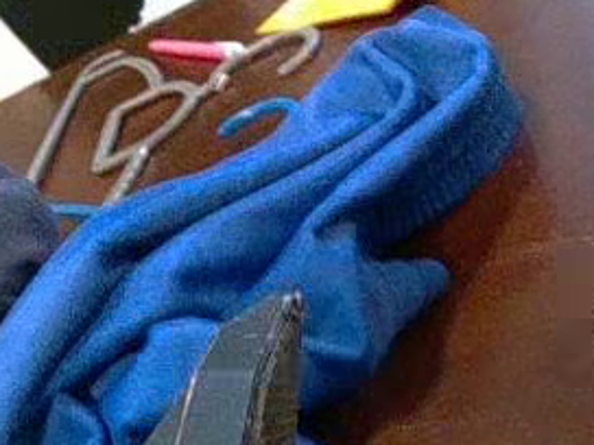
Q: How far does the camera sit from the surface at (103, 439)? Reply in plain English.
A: The surface at (103, 439) lies at roughly 237 millimetres from the camera.
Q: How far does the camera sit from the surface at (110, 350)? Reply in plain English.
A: The surface at (110, 350) lies at roughly 245 millimetres from the camera.
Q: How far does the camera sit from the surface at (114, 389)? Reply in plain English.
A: The surface at (114, 389) lies at roughly 240 millimetres from the camera.
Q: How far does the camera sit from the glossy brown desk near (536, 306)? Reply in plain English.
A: The glossy brown desk near (536, 306) lies at roughly 248 millimetres from the camera.
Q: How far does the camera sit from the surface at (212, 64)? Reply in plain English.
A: The surface at (212, 64) lies at roughly 590 millimetres from the camera.
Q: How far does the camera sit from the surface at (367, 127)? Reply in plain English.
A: The surface at (367, 127) lies at roughly 312 millimetres from the camera.
